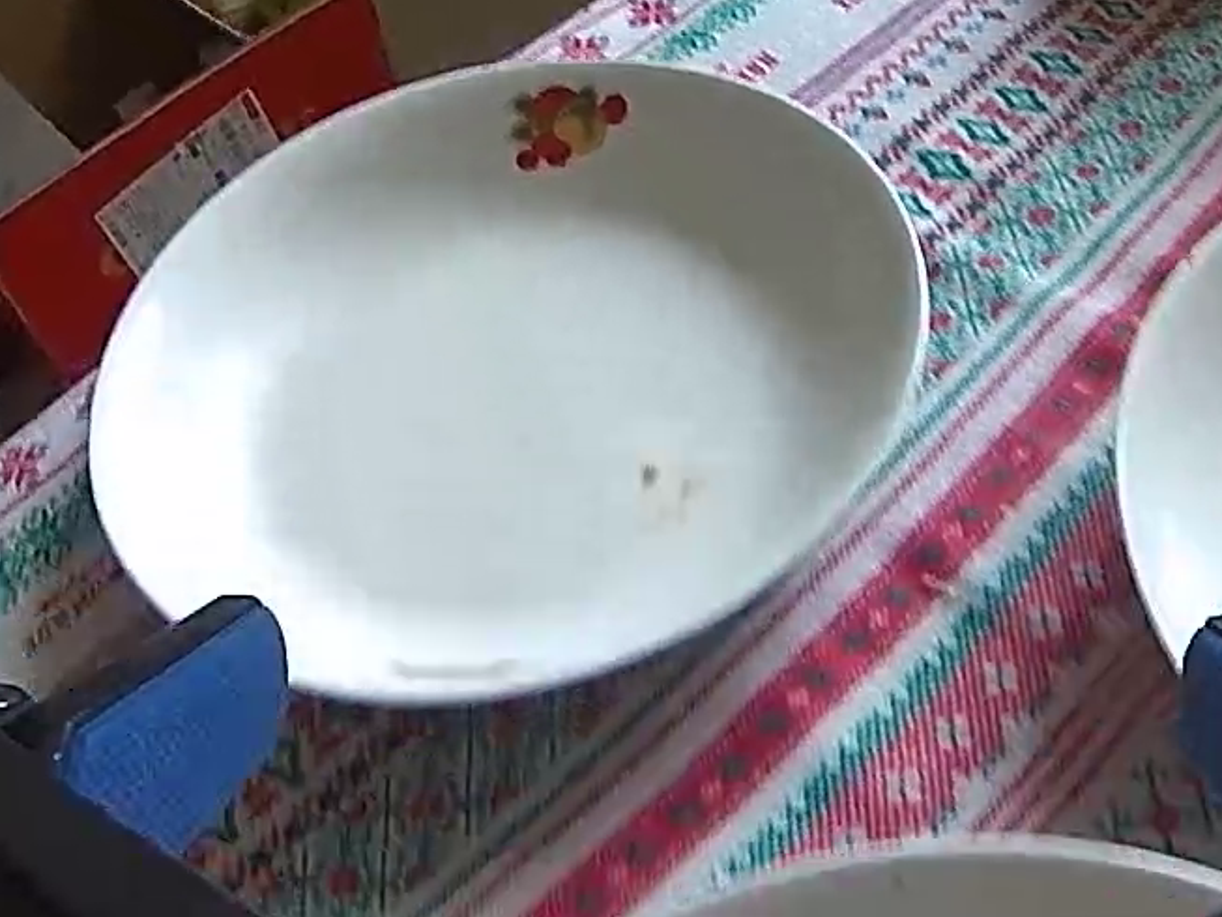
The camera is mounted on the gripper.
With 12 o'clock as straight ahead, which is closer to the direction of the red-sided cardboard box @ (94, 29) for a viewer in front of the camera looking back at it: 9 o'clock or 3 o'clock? 3 o'clock.
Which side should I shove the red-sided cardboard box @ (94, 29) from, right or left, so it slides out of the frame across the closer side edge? Right.
